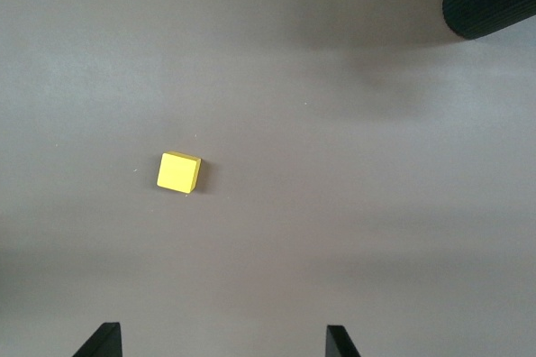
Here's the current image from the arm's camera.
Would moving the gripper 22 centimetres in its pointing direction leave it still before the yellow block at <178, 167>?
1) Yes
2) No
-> 1
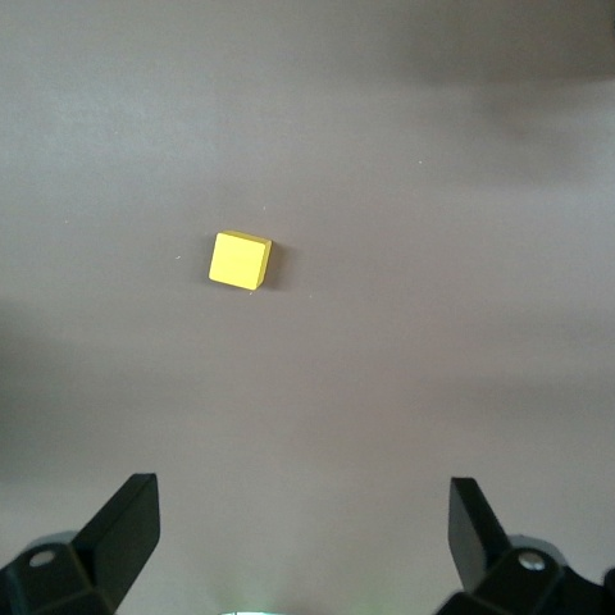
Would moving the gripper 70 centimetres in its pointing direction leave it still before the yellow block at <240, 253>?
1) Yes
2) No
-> 2
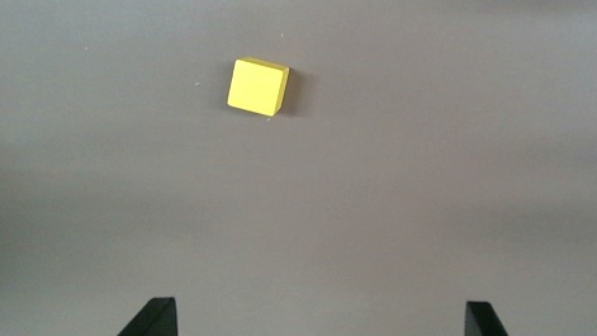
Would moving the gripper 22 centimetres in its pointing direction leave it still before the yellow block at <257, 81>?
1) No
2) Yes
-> 2
